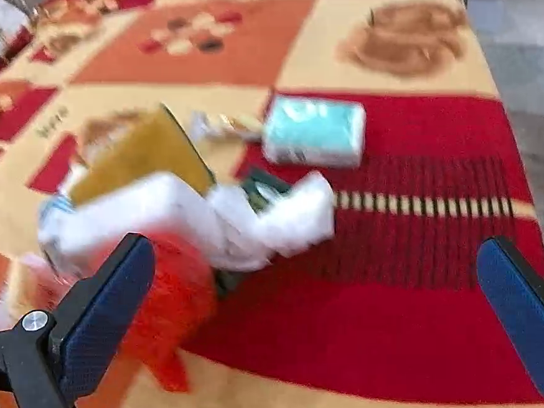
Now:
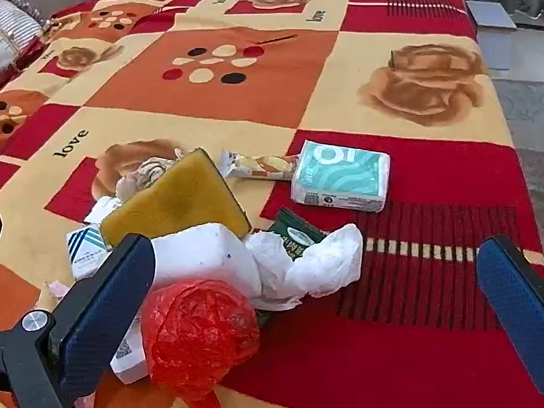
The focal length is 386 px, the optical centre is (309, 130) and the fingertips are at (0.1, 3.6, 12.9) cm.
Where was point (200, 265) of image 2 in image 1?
[148, 216]
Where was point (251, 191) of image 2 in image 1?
[224, 152]
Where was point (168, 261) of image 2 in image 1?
[117, 215]
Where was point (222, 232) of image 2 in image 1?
[175, 182]
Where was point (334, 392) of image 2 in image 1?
[307, 356]
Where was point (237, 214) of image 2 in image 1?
[198, 169]
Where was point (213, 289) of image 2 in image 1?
[164, 242]
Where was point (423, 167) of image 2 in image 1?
[401, 119]
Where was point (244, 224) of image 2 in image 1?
[206, 179]
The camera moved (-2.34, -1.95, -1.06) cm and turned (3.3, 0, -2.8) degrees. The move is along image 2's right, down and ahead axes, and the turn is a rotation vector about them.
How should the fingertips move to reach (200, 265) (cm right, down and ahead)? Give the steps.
In image 1: (148, 216)
Lens distortion: too large to triangulate
Depth: about 18.0 cm
Right of the camera: about -5.5 cm
Down from the camera: about 6.8 cm
From the fingertips = (right, down, depth) - fingertips = (-5.5, 6.8, 18.0) - (0.1, 3.6, 12.9) = (-5.6, 3.2, 5.1) cm
Between the fingers? no
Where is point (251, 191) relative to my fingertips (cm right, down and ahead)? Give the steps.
In image 1: (224, 152)
Lens distortion: small
Without the rotation = (224, 152) rotated by (-3.3, 0, 2.8) degrees = (222, 170)
Parallax in x = 222 - 251 = -29 px
Pixels from centre = 222 - 309 = -87 px
Depth = (focal length * move right - pixels from centre * move ahead) / parallax = (386 * (-2.34) - (-87) * (-1.06)) / (-29) = (-903.24 - 92.22) / (-29) = -995.46 / (-29) = 34.3 cm
Right of the camera: about -5.3 cm
Down from the camera: about 5.6 cm
From the fingertips = (right, down, depth) - fingertips = (-5.3, 5.6, 34.3) - (0.1, 3.6, 12.9) = (-5.4, 2.0, 21.4) cm
Between the fingers? no
